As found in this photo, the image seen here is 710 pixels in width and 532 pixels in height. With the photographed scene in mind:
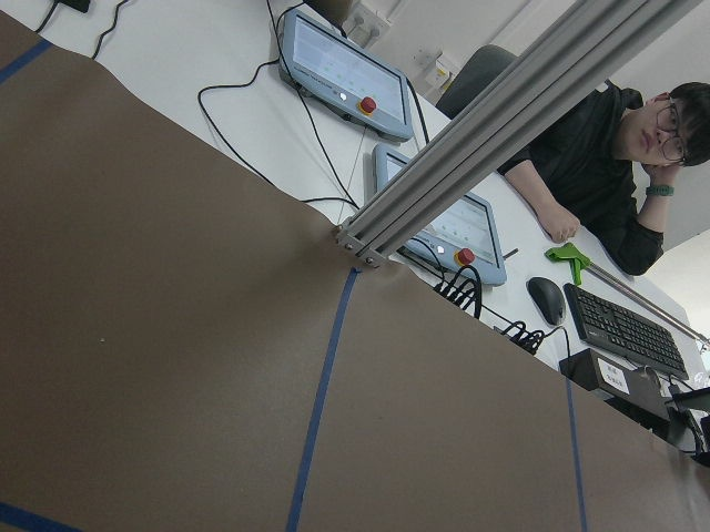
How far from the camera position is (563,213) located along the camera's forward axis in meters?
1.250

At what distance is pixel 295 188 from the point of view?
79.9cm

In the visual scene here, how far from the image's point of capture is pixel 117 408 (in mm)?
391

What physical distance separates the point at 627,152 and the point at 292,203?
108.8cm

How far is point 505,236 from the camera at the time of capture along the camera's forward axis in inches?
43.91

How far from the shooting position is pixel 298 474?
45.0 cm

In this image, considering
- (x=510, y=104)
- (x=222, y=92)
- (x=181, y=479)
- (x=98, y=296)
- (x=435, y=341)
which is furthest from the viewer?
(x=222, y=92)

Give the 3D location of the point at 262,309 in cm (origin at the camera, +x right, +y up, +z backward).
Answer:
(-9.3, -4.2, -51.5)

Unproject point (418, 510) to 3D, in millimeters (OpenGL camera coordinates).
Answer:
(63, -238, -505)

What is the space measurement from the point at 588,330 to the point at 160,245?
91.8 centimetres

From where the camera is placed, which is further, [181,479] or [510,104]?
[510,104]

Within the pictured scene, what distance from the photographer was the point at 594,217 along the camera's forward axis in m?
1.455

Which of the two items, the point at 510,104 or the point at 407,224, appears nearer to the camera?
the point at 510,104

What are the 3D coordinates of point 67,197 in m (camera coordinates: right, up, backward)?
(-0.253, 0.062, -0.452)

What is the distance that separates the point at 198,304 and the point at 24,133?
0.216 m

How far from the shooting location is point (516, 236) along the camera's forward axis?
1.145 meters

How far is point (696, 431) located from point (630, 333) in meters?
0.244

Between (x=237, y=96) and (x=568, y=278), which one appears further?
(x=568, y=278)

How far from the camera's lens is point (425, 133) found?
1.125 metres

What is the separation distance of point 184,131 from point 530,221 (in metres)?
0.906

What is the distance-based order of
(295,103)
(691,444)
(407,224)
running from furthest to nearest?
(691,444), (295,103), (407,224)

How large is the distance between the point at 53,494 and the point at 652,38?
21.81 inches

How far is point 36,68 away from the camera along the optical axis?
0.500 metres
